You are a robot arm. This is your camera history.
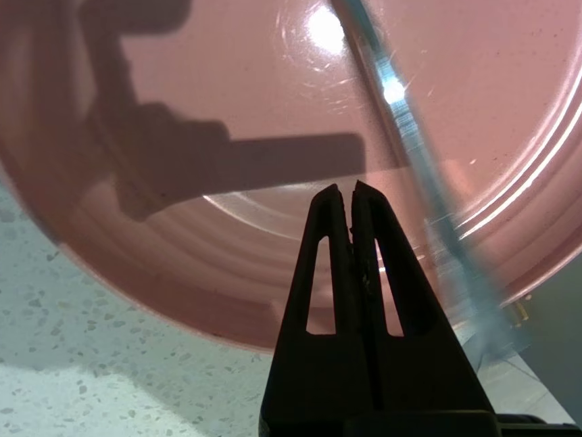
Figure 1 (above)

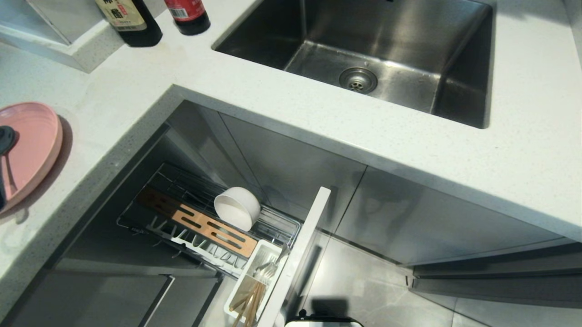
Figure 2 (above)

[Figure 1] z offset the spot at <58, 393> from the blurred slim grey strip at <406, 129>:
3 centimeters
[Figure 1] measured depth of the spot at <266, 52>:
13 centimeters
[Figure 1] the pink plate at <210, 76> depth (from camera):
13 centimeters
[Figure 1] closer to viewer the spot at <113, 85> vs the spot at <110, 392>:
The spot at <113, 85>
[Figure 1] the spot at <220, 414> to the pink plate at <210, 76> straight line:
15 centimeters
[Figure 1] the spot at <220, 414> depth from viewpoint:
20 centimeters
